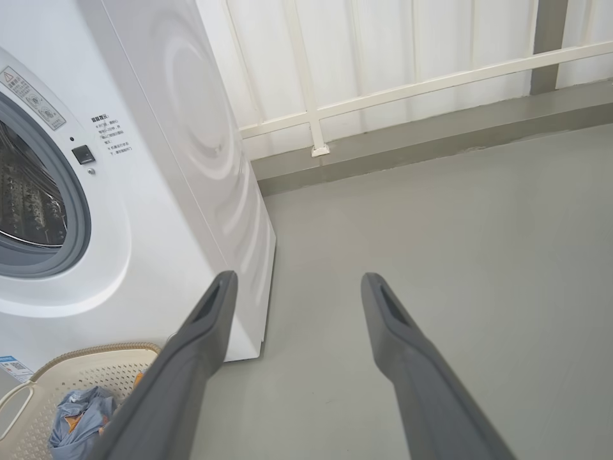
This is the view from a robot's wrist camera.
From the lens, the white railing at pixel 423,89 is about 1106 mm away.
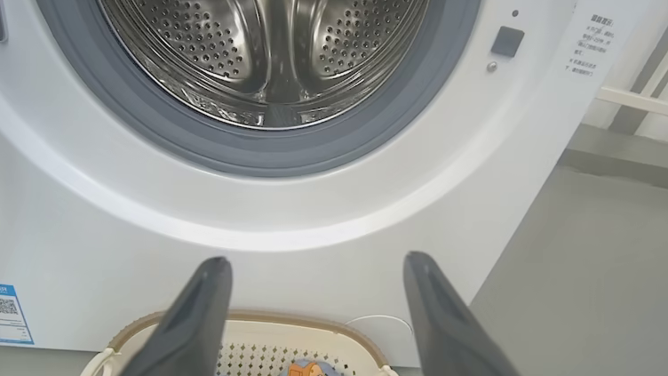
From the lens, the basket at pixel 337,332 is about 483 mm away.
